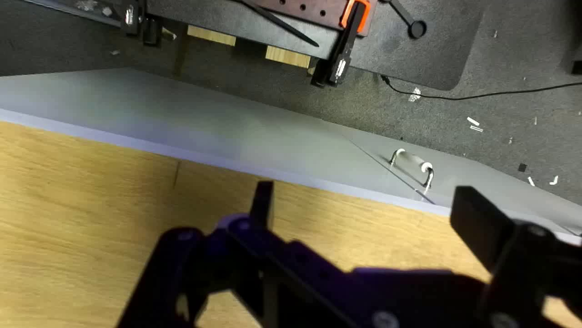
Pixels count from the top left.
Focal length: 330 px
Where along the depth axis is the point at x=454, y=103, counting from the camera? Reply in plain English. Approximately 121.0 cm.
Where along the depth axis is the point at x=461, y=60, counting from the camera? Reply in plain English. Approximately 46.3 cm.
Where along the depth axis is the point at x=81, y=166, counting from the camera? Reply in plain English. Approximately 27.5 cm.
Where along the depth axis is the point at x=454, y=292, counting from the camera? Reply in plain English. Approximately 8.8 cm.
Where along the depth axis is the point at x=396, y=25, counting from the camera? Reply in plain English. Approximately 44.1 cm.
Where along the depth axis is the point at x=163, y=200, counting from the camera? Reply in plain English. Approximately 29.3 cm.
